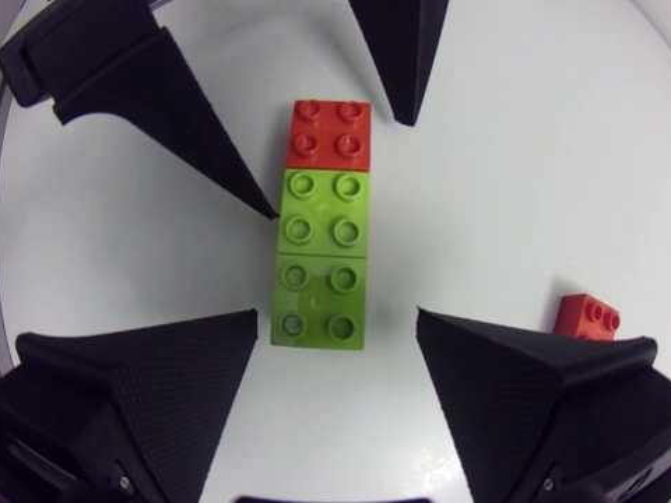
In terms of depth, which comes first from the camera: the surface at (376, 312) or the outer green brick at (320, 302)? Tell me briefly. Looks like the outer green brick at (320, 302).
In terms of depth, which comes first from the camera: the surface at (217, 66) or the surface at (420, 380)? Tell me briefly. Looks like the surface at (420, 380).
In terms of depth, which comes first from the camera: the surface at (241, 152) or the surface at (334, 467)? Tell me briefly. Looks like the surface at (334, 467).
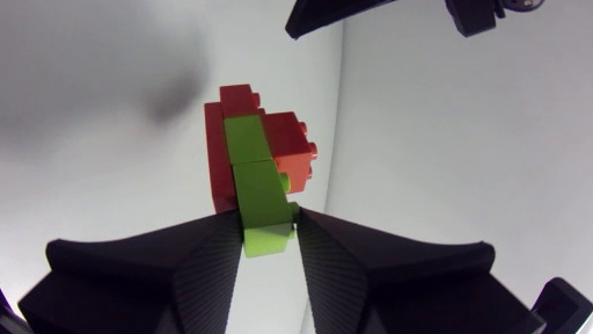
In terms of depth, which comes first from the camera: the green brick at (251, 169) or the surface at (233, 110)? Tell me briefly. Looks like the green brick at (251, 169).
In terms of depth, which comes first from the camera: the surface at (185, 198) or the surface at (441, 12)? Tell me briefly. Looks like the surface at (185, 198).
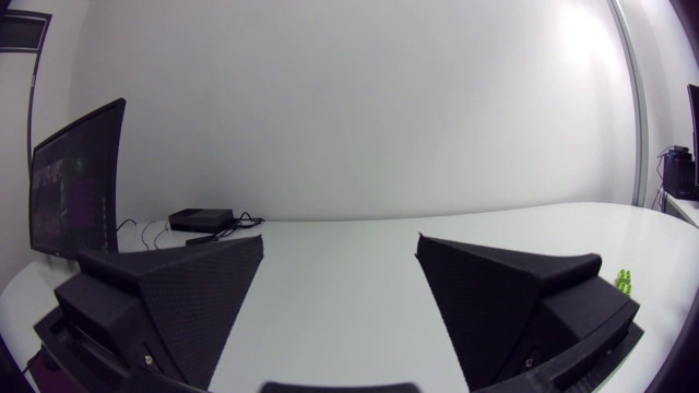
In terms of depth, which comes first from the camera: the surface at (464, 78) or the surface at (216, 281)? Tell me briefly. Looks like the surface at (216, 281).
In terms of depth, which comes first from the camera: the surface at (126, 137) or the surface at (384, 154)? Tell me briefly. Looks like the surface at (384, 154).
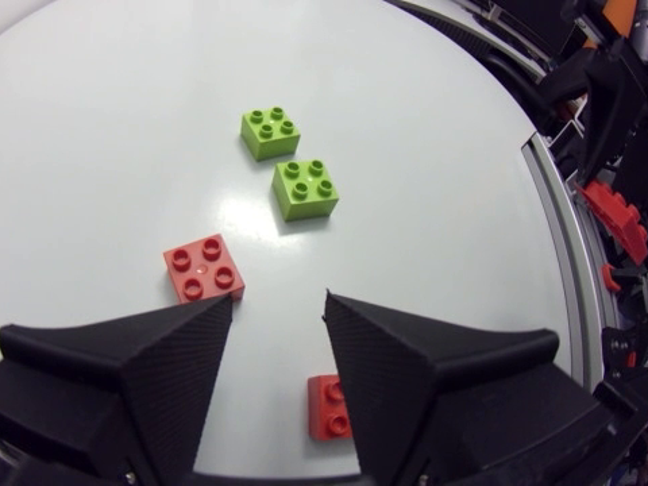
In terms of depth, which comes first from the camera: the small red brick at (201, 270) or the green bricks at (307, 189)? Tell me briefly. Looks like the small red brick.
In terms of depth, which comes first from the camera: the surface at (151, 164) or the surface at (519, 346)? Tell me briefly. Looks like the surface at (519, 346).
